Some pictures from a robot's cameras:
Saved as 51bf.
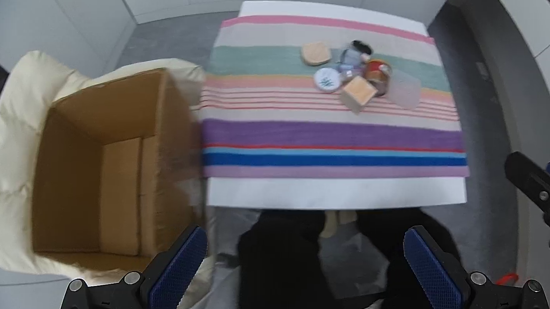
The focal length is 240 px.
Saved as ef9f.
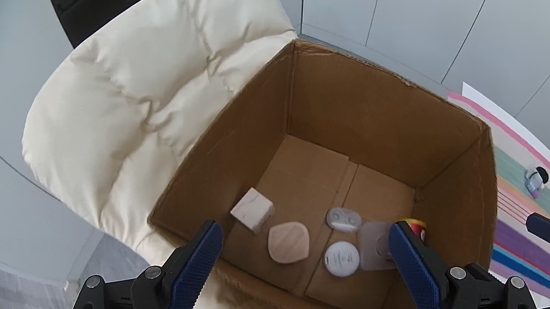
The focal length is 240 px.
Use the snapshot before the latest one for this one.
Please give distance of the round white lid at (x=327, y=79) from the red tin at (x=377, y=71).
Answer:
105 mm.
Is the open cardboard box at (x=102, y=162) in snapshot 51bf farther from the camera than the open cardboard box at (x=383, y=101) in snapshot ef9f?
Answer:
Yes.
